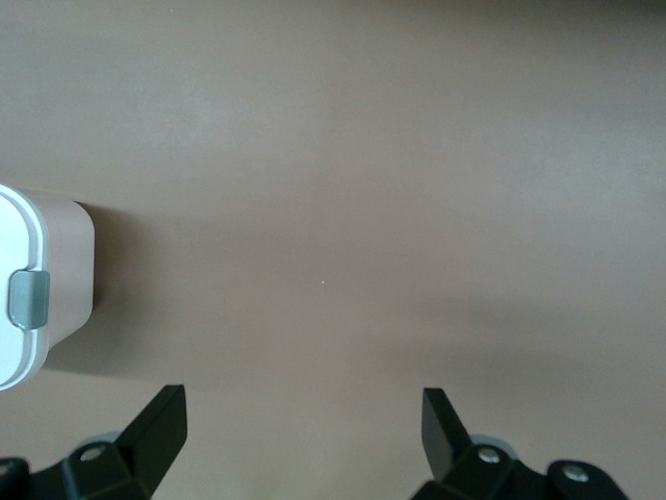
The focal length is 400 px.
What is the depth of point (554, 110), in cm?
54.0
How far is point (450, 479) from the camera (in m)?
0.101
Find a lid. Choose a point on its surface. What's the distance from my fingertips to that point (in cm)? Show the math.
Where the fingertips would meet: pixel (309, 398), depth ≈ 16.4 cm
Lid: pixel (24, 271), depth ≈ 42.8 cm
Forward = object depth − fingertip depth = 42.8 − 16.4 = 26.4 cm
Right of the fingertips ≈ -32.3 cm
Down from the fingertips ≈ -3.9 cm
Total distance = √(forward² + right² + down²) = √(26.4² + (-32.3)² + (-3.9)²) = 41.9 cm
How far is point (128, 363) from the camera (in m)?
0.608
